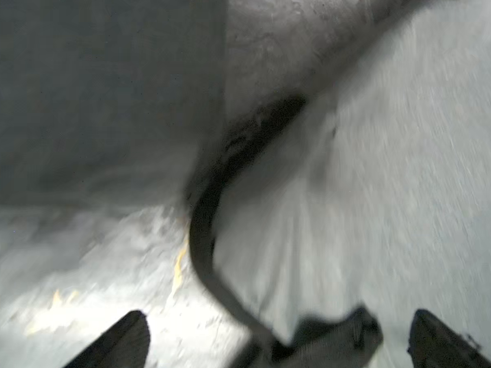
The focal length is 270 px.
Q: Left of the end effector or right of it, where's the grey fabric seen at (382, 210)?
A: right
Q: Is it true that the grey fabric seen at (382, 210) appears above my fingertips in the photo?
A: yes
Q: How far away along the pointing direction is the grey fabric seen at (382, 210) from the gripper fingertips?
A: roughly 7.6 cm
